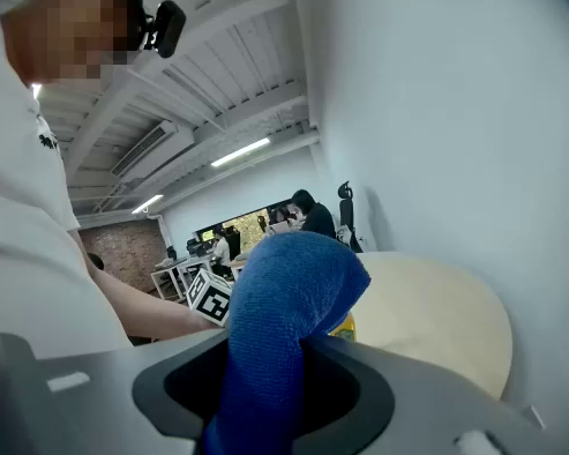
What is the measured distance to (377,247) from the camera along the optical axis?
1781 millimetres

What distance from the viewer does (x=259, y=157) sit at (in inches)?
145.23

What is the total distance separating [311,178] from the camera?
4003mm

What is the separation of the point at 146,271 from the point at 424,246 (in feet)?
19.100

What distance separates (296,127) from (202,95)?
241.8 centimetres

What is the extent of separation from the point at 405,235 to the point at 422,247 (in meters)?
0.212

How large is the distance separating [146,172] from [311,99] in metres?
3.030

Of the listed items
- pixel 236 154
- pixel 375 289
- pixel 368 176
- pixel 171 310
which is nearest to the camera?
pixel 171 310

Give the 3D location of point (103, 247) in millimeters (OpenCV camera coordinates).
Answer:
(-4586, 405, 3067)

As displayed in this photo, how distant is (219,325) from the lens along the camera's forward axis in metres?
0.270

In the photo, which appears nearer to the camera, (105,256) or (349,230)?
(349,230)

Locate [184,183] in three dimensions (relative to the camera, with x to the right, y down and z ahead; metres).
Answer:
(-2.613, -1.228, 4.126)

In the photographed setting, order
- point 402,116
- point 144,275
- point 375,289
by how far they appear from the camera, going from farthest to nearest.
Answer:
point 144,275 > point 402,116 > point 375,289

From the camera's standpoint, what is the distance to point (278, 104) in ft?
7.866

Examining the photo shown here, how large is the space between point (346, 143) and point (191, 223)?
431.2 centimetres

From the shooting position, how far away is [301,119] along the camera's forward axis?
11.992 ft

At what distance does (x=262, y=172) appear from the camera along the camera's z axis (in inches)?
162.99

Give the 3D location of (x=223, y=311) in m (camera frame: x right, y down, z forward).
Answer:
(-0.106, 0.148, 0.274)

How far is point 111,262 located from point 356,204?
220.87 inches

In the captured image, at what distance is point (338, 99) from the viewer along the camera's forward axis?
4.885ft

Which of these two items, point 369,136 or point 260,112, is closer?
point 369,136

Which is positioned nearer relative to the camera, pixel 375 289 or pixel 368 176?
pixel 375 289

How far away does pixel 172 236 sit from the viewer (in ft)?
15.055
